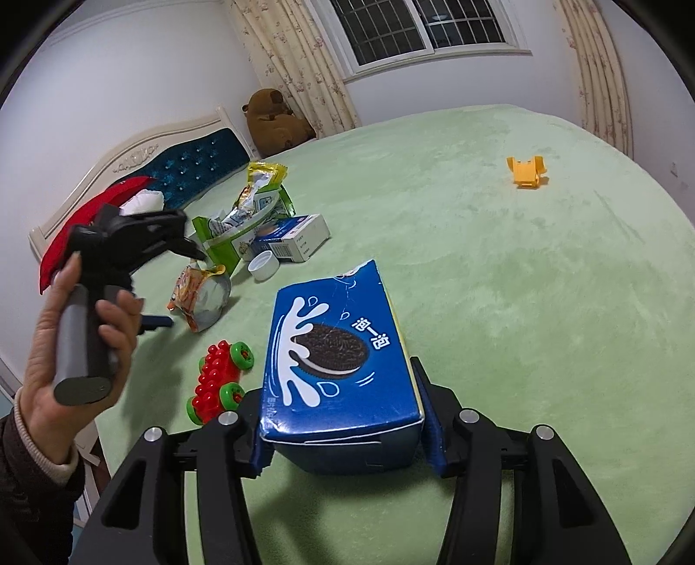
(1) i need the depth for the spot at column 153, row 150
A. 5.7 inches
B. 47.1 inches
C. 11.5 inches
D. 23.3 inches
Solution: B
(2) Tell me the distance from the camera to the spot at column 349, row 143.
A. 71.5 inches
B. 33.6 inches
Solution: B
(3) nearer the camera? the spot at column 322, row 115 or the spot at column 332, row 301
A. the spot at column 332, row 301
B. the spot at column 322, row 115
Solution: A
(4) Camera distance of the spot at column 507, row 360?
A. 1.5 inches
B. 2.6 inches
C. 7.3 inches
D. 4.3 inches
Solution: D
(5) Between the spot at column 167, row 198 and the spot at column 551, row 293, which is at greater depth?
A. the spot at column 167, row 198
B. the spot at column 551, row 293
Solution: A
(6) Please compute the straight-line distance between the spot at column 507, row 360 and the spot at column 153, row 150.
A. 38.1 inches
B. 80.1 inches
C. 168.4 inches
Solution: B
